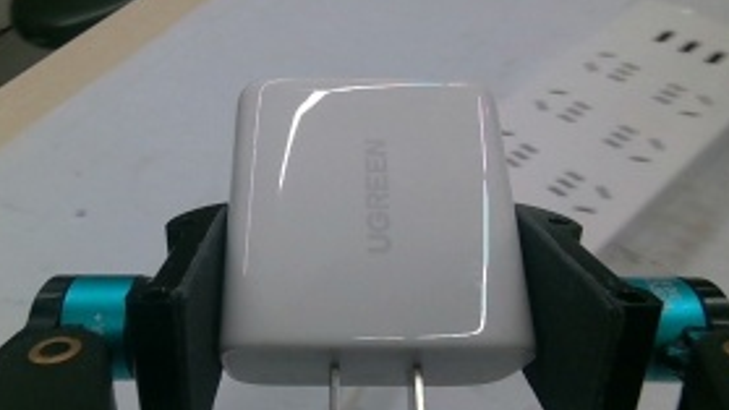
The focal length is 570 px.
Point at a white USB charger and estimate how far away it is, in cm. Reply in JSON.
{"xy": [374, 296], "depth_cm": 9.1}
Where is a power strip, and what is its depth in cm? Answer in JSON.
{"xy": [636, 100], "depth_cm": 28.2}
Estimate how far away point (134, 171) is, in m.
0.333
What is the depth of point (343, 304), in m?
0.091
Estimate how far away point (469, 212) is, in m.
0.098
